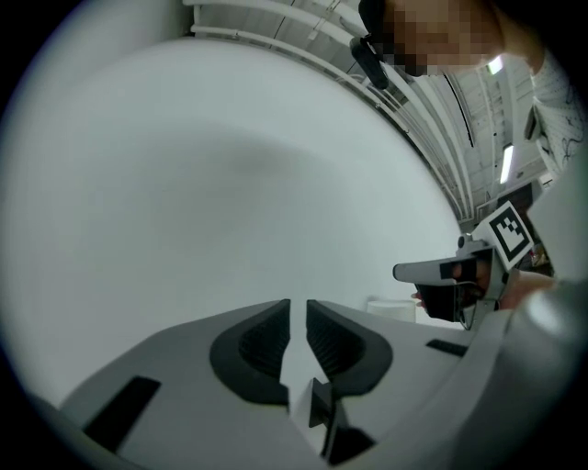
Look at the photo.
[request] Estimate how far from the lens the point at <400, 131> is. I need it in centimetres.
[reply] ~91.3 cm.
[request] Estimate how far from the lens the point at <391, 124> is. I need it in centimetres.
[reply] ~87.7 cm.
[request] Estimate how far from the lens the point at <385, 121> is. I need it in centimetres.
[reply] ~80.3 cm.
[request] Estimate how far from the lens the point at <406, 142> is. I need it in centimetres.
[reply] ~93.1 cm.
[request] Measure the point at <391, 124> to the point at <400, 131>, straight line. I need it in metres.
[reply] ~0.120 m.
